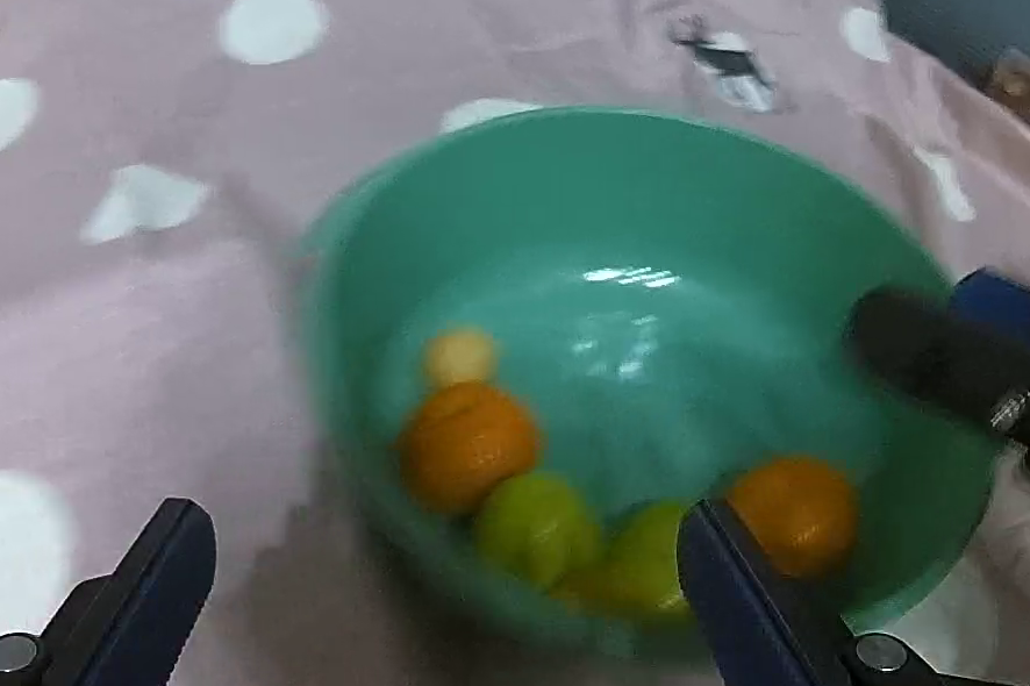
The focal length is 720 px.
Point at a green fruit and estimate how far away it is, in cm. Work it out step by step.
Location: (536, 529)
Endpoints: (502, 482), (564, 577)
Apparent size = √((564 − 502)² + (577 − 482)²) = 113 px
Real size ≈ 3.1 cm
Depth = focal length × real size / apparent size = 720 × 3.1 / 113 = 19.8 cm
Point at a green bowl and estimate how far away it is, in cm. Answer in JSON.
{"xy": [665, 278], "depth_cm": 28.5}
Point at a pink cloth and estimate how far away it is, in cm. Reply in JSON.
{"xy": [38, 115], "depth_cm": 38.2}
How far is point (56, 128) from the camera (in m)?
0.377
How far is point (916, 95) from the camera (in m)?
0.489
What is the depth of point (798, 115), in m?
0.444
